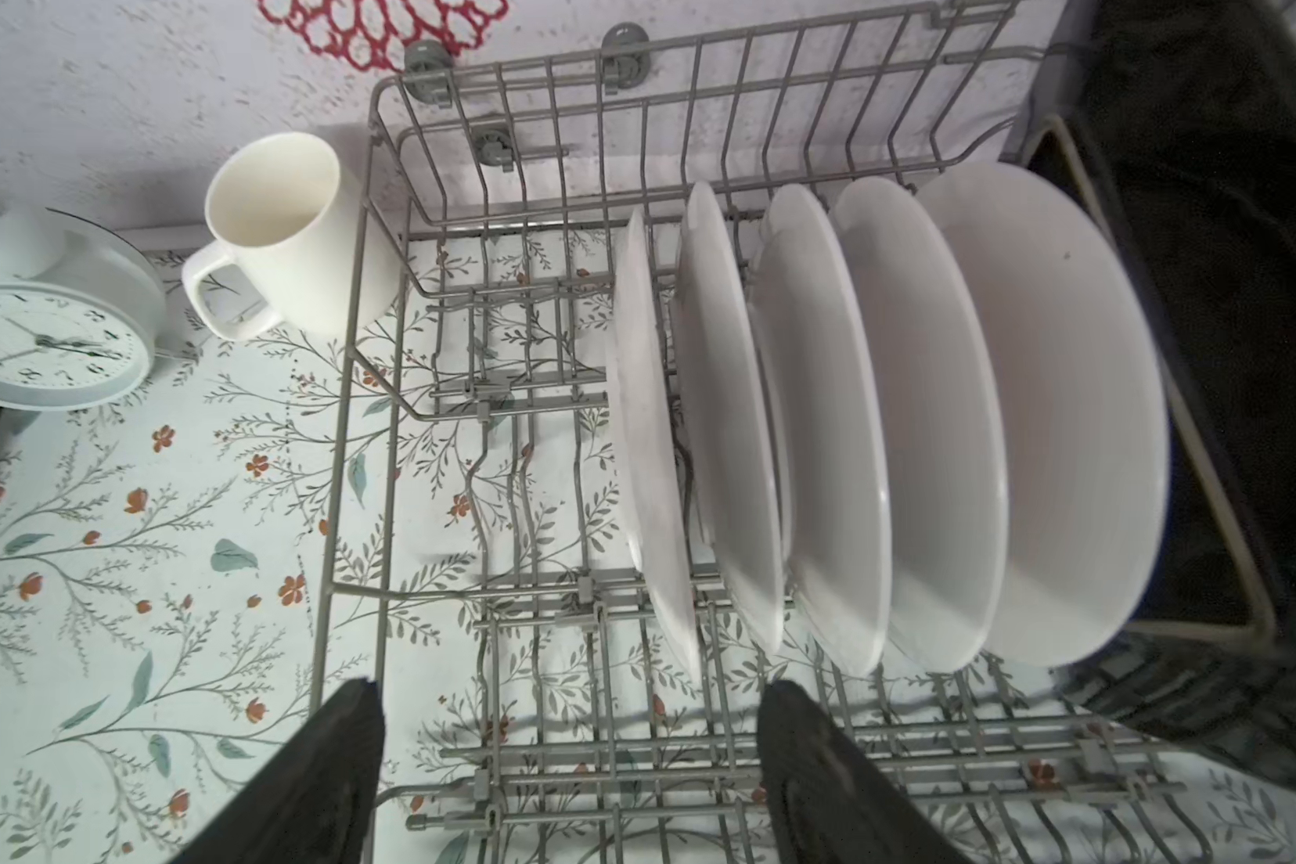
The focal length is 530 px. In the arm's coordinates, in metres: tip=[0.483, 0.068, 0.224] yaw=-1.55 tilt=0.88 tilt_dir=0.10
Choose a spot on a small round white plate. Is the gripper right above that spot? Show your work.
Small round white plate: at (840, 425)
Going straight down, the gripper lands at: (611, 681)
Offset right in the image ≈ 0.073 m
Offset up in the image ≈ 0.067 m
Image right, in the arm's axes = (cos(yaw), sin(yaw)) = (cos(-1.55), sin(-1.55)) = (0.021, -1.000)
Image up, in the arm's axes = (-sin(yaw), cos(yaw)) = (1.000, 0.021)
Move = offset right × image right + offset up × image up = 0.073 × (0.021, -1.000) + 0.067 × (1.000, 0.021) = (0.069, -0.072) m
New position = tip + move = (0.483, 0.068) + (0.069, -0.072) = (0.552, -0.004) m
Distance to move = √(0.069² + (-0.072)²) = 0.100 m
Lined up (within 0.02 m)? 0.100 ≥ 0.02, so no
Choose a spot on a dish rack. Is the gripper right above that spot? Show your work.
Dish rack: at (516, 154)
Going straight down, the gripper lands at: (611, 681)
Offset right in the image ≈ -0.057 m
Offset up in the image ≈ 0.312 m
Image right, in the arm's axes = (cos(yaw), sin(yaw)) = (cos(-1.55), sin(-1.55)) = (0.021, -1.000)
Image up, in the arm's axes = (-sin(yaw), cos(yaw)) = (1.000, 0.021)
Move = offset right × image right + offset up × image up = -0.057 × (0.021, -1.000) + 0.312 × (1.000, 0.021) = (0.311, 0.064) m
New position = tip + move = (0.483, 0.068) + (0.311, 0.064) = (0.794, 0.132) m
Distance to move = √(0.311² + 0.064²) = 0.318 m
Lined up (within 0.02 m)? 0.318 ≥ 0.02, so no
